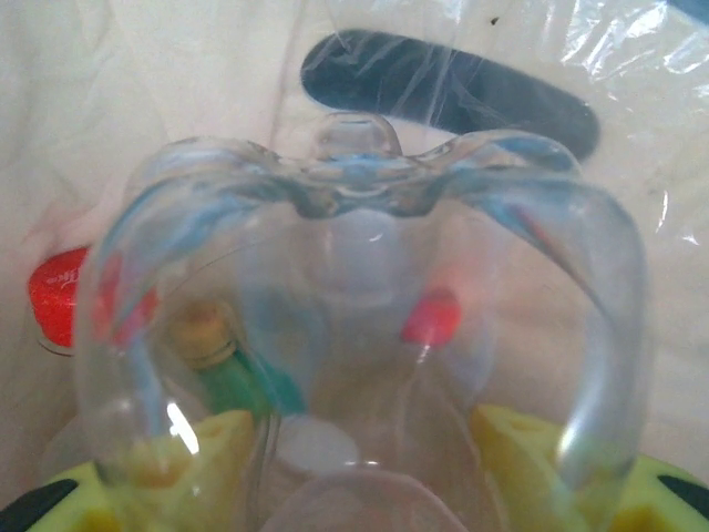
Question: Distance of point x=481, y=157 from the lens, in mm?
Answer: roughly 115 mm

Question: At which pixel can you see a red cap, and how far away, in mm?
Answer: x=61, y=299, 114 mm

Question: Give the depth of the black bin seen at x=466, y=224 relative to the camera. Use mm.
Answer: black bin not visible

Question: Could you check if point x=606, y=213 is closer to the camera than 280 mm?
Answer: yes

